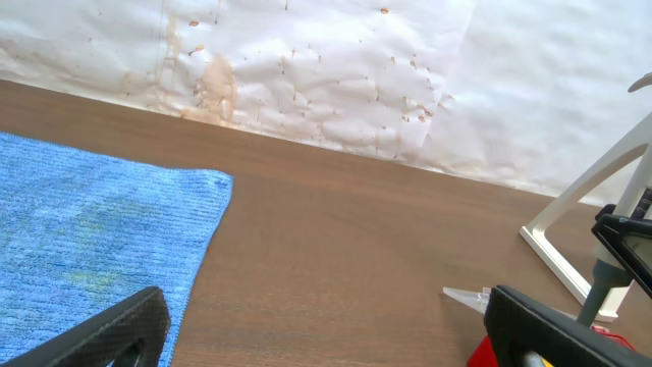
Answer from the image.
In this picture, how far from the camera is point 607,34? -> Approx. 56.1 cm
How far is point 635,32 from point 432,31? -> Approx. 35.7 cm
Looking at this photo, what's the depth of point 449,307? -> Approx. 34.4 cm
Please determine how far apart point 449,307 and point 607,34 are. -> Approx. 56.9 cm
